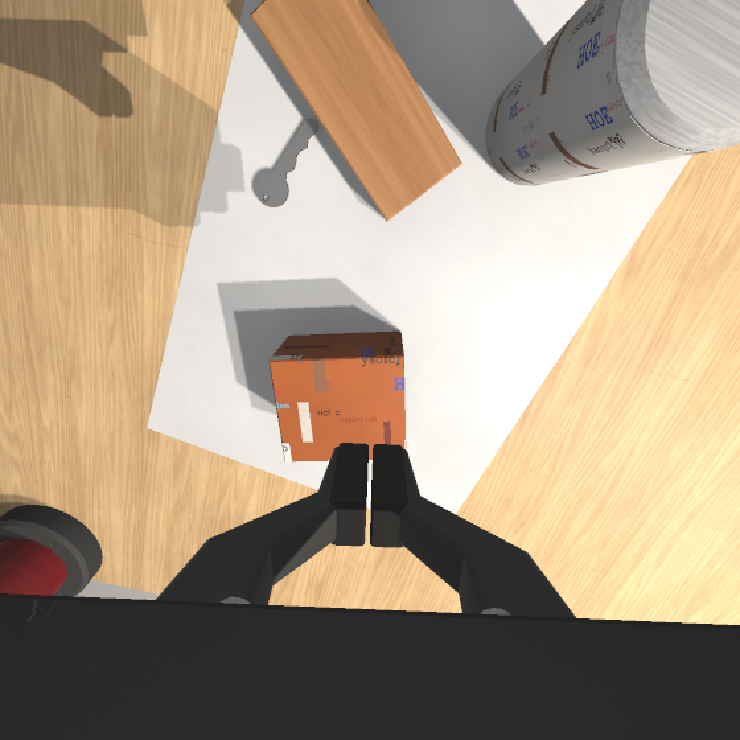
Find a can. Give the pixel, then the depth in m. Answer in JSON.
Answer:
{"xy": [621, 91], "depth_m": 0.092}

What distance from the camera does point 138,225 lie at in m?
0.233

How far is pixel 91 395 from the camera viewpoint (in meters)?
0.278

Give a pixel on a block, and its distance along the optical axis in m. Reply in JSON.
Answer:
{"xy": [361, 95], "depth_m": 0.181}

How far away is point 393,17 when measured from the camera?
0.191 m

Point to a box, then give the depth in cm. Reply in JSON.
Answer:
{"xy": [338, 393], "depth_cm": 21.5}

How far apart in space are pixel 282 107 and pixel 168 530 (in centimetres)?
32.3

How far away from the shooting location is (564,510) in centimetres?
30.0

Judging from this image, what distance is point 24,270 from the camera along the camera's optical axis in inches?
9.68

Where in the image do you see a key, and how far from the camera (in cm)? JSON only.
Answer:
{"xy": [286, 165], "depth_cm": 21.5}

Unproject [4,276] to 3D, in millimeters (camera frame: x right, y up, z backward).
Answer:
(-235, 60, -248)

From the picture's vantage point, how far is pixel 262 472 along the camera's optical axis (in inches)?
11.71

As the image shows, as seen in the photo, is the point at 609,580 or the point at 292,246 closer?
the point at 292,246

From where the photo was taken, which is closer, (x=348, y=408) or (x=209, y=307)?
(x=348, y=408)

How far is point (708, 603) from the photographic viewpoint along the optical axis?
330 mm

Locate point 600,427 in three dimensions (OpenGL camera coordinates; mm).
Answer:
(162, -40, -271)

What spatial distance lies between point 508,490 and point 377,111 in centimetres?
26.3

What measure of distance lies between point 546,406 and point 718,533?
0.186m

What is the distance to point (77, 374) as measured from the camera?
0.893 feet

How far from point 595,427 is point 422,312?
15.0 cm

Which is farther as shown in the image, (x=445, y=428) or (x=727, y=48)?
(x=445, y=428)
